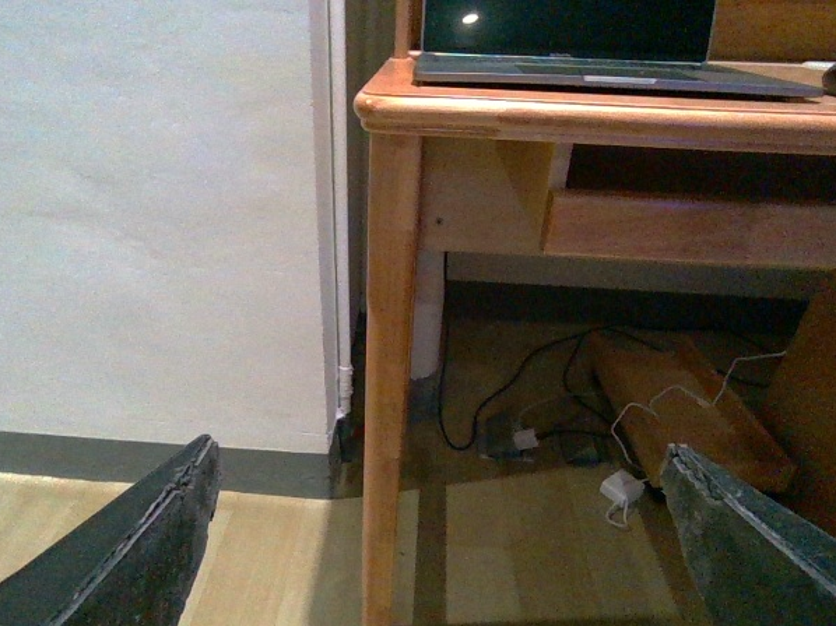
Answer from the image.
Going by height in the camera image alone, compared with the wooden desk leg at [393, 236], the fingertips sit lower.
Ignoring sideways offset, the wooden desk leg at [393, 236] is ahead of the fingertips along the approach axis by 34.6 cm.
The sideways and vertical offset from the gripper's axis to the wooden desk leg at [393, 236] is 0.6 cm left and 7.8 cm down.
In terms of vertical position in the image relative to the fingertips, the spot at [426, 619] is further down.
